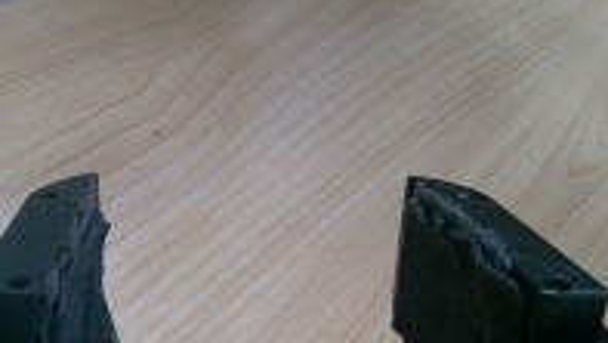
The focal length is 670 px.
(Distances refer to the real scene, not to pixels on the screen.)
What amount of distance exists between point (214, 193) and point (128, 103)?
0.136ft

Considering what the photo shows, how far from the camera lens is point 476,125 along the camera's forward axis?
0.297 m

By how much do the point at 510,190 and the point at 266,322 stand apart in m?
0.131

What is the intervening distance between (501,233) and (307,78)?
0.589ft

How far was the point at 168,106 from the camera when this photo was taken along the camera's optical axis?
225mm

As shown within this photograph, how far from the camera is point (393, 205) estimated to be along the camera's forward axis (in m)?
0.253

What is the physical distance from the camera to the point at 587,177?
317mm

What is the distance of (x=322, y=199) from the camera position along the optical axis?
238 millimetres

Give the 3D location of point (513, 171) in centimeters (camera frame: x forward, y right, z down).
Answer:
(29.5, 8.4, 0.1)

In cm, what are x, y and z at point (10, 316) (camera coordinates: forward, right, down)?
(6.7, -3.1, 1.6)

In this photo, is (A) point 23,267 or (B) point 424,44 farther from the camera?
(B) point 424,44

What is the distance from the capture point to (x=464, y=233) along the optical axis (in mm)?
92

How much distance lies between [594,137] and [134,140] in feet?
0.725

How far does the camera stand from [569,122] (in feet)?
1.082

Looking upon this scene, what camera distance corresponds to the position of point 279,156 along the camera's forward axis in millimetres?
238

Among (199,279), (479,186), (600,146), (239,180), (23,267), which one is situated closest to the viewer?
(23,267)

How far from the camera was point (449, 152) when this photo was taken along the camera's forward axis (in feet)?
0.921

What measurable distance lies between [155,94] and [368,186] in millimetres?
84

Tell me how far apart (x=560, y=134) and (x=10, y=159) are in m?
0.239

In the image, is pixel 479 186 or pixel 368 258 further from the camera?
pixel 479 186

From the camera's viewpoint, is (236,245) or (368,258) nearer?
(236,245)

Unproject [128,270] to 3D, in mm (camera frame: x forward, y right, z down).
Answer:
(189, -51, 29)

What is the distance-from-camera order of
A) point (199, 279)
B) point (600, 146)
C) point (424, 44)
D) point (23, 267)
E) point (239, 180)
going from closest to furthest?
point (23, 267) → point (199, 279) → point (239, 180) → point (424, 44) → point (600, 146)
